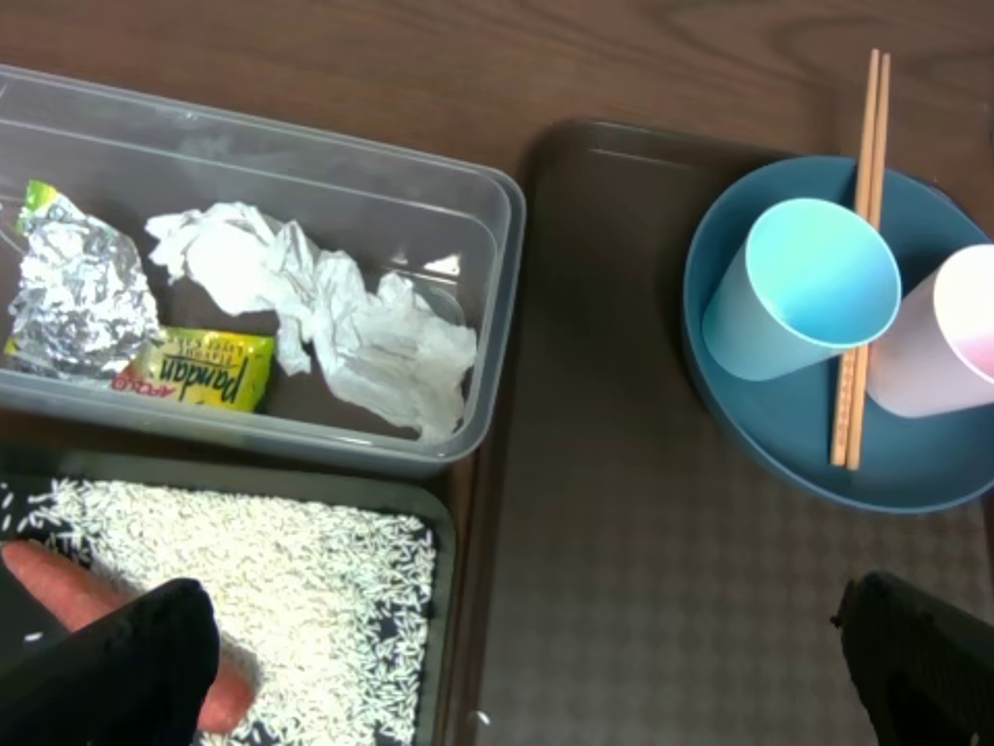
The forward offset of the light blue cup at [806, 299] from the gripper's fingertips along the gripper's axis is 27 cm.
Measured at the fingertips, my distance to the large round blue plate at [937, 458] is 35 cm.
In the left-right direction, the foil wrapper is displaced from the claw by 21 cm to the left.
From the hand's current position, the pink cup at [982, 345] is to the right.
The gripper's remaining advance to be level with the pink cup at [982, 345] is 26 cm.
The sideways correction needed to align the end effector with the light blue cup at [806, 299] is 15 cm to the right.
In the pointing direction, the distance still to close between the jaws and the foil wrapper is 24 cm.
